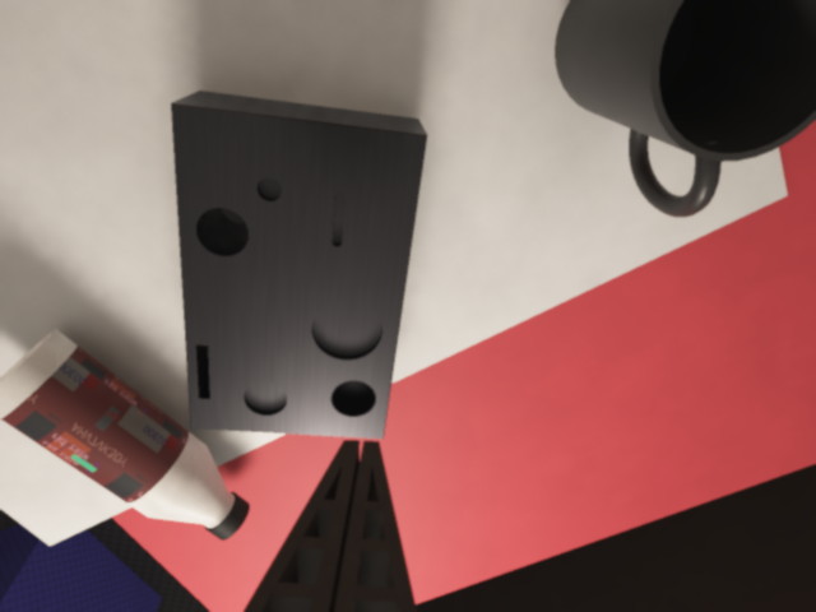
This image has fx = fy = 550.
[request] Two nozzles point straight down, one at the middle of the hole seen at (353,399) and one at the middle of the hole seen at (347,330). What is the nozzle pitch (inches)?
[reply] 2
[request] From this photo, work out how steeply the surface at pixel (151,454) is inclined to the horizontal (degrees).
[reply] 50
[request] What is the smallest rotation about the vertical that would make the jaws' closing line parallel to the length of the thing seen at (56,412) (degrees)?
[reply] 51
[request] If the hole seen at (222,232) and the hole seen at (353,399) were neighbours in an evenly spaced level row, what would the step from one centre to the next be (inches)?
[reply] 5
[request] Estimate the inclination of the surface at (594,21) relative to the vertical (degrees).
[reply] 0
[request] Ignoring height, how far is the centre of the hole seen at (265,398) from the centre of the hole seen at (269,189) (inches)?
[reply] 5
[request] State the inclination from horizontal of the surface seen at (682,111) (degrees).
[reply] 90
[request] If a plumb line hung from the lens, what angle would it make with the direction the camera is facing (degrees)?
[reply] 28
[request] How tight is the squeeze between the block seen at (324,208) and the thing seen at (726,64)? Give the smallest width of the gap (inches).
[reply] 3
